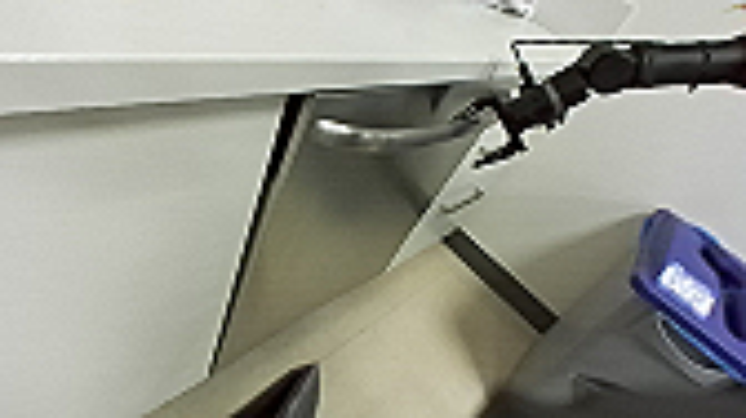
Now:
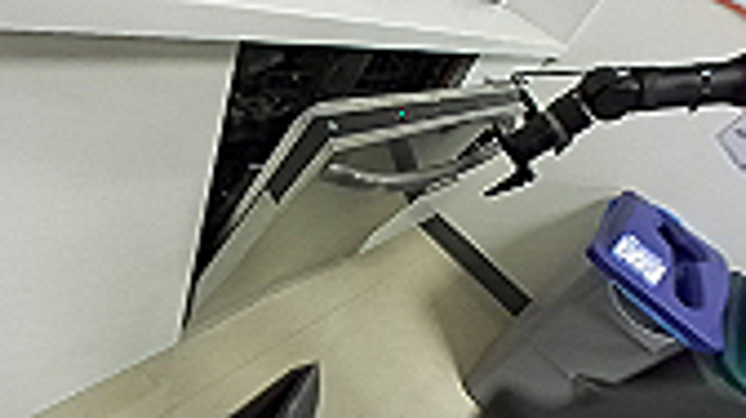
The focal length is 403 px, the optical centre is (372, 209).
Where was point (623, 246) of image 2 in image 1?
[670, 276]
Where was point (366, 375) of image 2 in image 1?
[395, 402]
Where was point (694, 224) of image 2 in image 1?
[730, 241]
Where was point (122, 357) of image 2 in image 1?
[154, 396]
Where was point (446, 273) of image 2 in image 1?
[470, 290]
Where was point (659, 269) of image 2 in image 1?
[708, 299]
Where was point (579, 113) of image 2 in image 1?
moved
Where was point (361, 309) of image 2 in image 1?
[387, 330]
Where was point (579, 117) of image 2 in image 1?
moved
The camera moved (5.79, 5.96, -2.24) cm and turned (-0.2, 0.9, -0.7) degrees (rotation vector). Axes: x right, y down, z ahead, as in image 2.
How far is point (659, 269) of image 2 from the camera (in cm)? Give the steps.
In image 1: (708, 299)
Lens distortion: small
Corrected for the turn = (708, 299) rotated by (0.2, -0.9, 0.7) degrees = (696, 300)
Disparity in x = 696 - 659 = 37 px
Pixels from centre = 696 - 372 = 324 px
Depth = (focal length * move right - pixels from centre * move ahead) / disparity = (403 * 5.79 - 324 * (-2.24)) / 37 = (2333.37 - (-725.76)) / 37 = 3059.13 / 37 = 82.7 cm
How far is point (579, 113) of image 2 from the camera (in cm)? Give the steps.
In image 1: it moved, so can't triangulate
Estimated depth ≈ 64.5 cm
